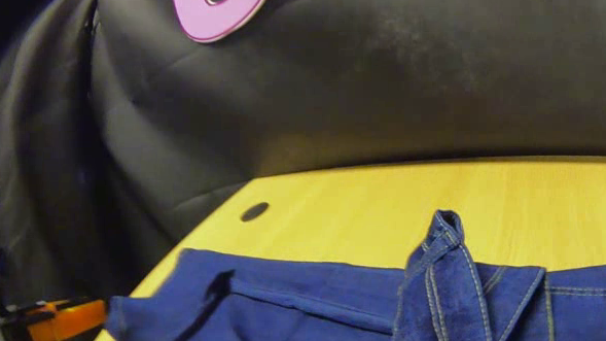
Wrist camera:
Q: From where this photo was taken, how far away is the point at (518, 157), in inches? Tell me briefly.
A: From where the picture was taken, the point at (518, 157) is about 16 in away.
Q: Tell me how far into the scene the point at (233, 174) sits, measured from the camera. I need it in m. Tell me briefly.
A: The estimated depth of the point at (233, 174) from the camera is 0.64 m.
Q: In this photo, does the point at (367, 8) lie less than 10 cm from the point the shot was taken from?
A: No
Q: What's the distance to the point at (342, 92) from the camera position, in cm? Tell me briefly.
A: The range from the camera to the point at (342, 92) is 45 cm.
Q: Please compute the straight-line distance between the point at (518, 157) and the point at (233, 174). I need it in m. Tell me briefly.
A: Straight-line distance, the point at (518, 157) to the point at (233, 174): 0.50 m.
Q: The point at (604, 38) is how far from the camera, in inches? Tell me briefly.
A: The depth of the point at (604, 38) is 10 in.
